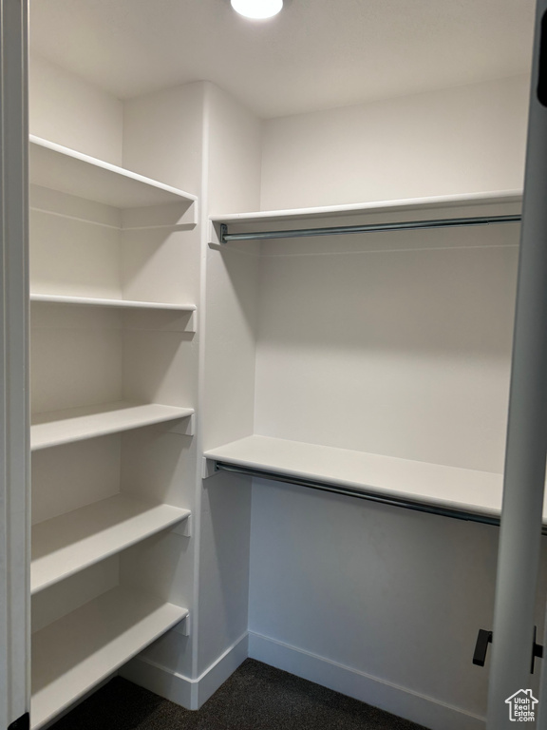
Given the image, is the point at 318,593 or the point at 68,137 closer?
the point at 68,137

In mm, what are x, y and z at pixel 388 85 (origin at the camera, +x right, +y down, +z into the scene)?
(439, -1065, 1847)

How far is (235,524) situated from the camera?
2.25m

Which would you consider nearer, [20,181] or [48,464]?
[20,181]

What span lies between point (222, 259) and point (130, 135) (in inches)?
26.4

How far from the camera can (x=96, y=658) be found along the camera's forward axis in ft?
5.72

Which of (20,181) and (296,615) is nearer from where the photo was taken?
(20,181)

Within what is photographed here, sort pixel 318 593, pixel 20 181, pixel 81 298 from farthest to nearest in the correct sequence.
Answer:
pixel 318 593 → pixel 81 298 → pixel 20 181

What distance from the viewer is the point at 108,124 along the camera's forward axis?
2.01m

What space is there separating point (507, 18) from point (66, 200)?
1584 millimetres

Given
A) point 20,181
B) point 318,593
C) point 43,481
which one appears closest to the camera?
point 20,181

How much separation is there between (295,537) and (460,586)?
72cm

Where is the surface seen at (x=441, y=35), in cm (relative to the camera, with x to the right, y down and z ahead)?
(52, -103, 152)

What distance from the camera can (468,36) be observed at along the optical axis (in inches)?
59.6

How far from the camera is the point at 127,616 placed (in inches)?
78.1

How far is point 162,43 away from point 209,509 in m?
1.75

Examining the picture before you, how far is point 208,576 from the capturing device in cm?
208

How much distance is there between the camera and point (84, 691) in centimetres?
158

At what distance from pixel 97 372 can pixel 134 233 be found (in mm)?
615

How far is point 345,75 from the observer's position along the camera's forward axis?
1.79 metres

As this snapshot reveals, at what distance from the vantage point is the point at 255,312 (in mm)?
2295

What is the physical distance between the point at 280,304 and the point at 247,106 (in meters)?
0.86

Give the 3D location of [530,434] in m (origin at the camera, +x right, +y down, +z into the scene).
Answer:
(0.18, 0.05, 0.34)
